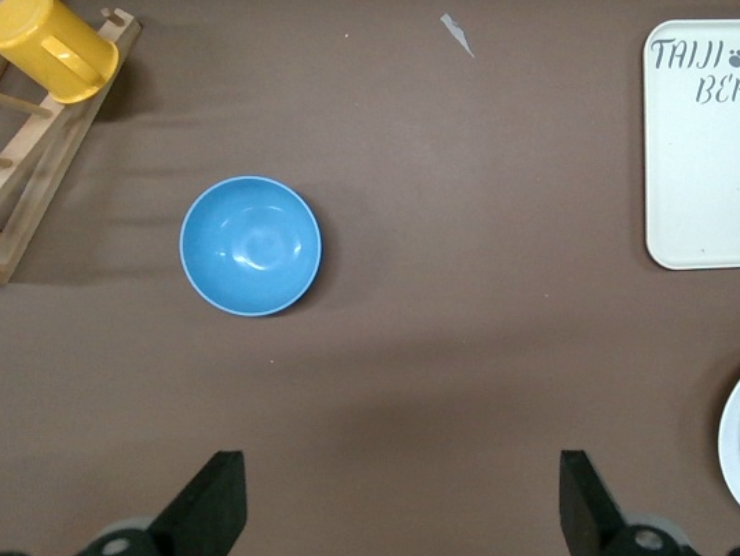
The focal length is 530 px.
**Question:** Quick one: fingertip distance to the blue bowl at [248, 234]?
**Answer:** The gap is 43.2 centimeters.

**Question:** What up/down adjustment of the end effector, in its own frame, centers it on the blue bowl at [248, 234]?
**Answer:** You'd move 5.5 centimeters up.

